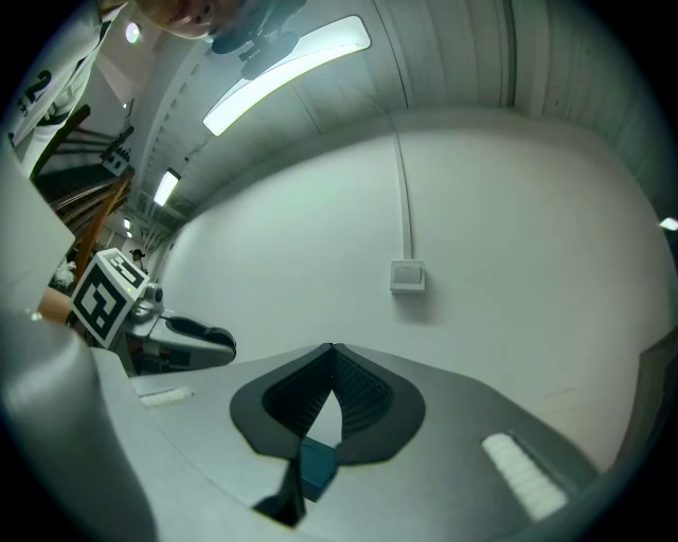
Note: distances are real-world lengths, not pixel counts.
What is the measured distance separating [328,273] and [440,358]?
398 mm

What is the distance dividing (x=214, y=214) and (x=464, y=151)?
203.2cm

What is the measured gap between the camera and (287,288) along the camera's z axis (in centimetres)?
57.8

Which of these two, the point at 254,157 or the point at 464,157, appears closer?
the point at 464,157

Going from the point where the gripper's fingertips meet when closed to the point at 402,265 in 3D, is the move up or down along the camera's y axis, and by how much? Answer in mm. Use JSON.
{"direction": "up", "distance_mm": 59}

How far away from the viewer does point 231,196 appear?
134.3 centimetres

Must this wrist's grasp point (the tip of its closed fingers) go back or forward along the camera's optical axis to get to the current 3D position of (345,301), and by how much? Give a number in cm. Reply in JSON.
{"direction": "forward", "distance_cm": 36.0}

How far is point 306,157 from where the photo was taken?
96.9 cm

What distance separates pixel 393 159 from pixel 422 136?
0.250 metres

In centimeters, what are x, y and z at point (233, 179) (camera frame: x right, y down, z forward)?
(-126.1, -107.5, 161.1)

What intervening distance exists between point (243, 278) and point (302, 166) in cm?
77.7

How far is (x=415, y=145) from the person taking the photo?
0.607 m

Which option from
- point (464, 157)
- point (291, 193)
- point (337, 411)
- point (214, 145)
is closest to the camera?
point (337, 411)

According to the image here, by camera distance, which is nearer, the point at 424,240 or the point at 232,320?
the point at 424,240

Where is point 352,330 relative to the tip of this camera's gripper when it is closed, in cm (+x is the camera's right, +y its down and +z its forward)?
(4.9, 12.3, 31.8)

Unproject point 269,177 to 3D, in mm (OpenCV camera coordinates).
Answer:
(-520, -697, 1091)

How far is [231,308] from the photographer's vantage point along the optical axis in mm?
679

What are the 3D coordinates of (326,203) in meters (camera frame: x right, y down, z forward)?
(-0.044, -0.279, 0.672)

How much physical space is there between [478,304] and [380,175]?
0.590m

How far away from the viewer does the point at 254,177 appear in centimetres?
125.3

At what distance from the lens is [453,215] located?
423mm

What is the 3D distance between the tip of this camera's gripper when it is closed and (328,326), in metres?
0.372

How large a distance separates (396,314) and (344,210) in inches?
17.05

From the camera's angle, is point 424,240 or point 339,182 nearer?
point 424,240

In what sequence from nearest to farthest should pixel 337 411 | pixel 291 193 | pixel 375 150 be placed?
pixel 337 411 → pixel 375 150 → pixel 291 193

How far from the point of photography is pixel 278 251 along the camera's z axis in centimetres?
68.2

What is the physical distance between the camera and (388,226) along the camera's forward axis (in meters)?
0.505
